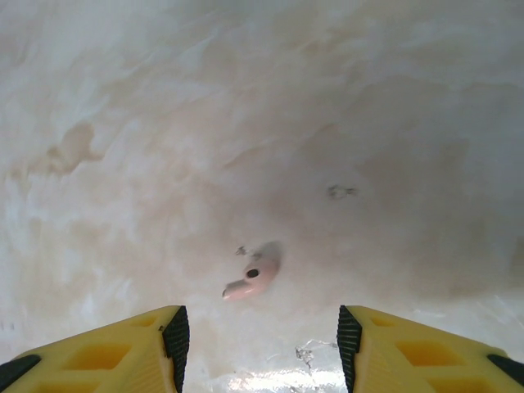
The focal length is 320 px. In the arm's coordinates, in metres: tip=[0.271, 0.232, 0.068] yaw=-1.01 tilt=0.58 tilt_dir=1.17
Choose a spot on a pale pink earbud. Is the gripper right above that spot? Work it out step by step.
Pale pink earbud: at (263, 269)
Where the gripper would land: (307, 277)
Offset right in the picture ≈ -0.022 m
Offset up in the picture ≈ 0.003 m
Picture right, in the arm's axes = (cos(yaw), sin(yaw)) = (cos(-1.01), sin(-1.01)) = (0.532, -0.847)
Picture up, in the arm's axes = (-sin(yaw), cos(yaw)) = (0.847, 0.532)
Move = offset right × picture right + offset up × picture up = -0.022 × (0.532, -0.847) + 0.003 × (0.847, 0.532) = (-0.009, 0.020) m
Goal = tip + move = (0.271, 0.232) + (-0.009, 0.020) = (0.262, 0.252) m
Distance to move = √((-0.009)² + 0.020²) = 0.022 m
Lined up (within 0.02 m)? 0.022 ≥ 0.02, so no
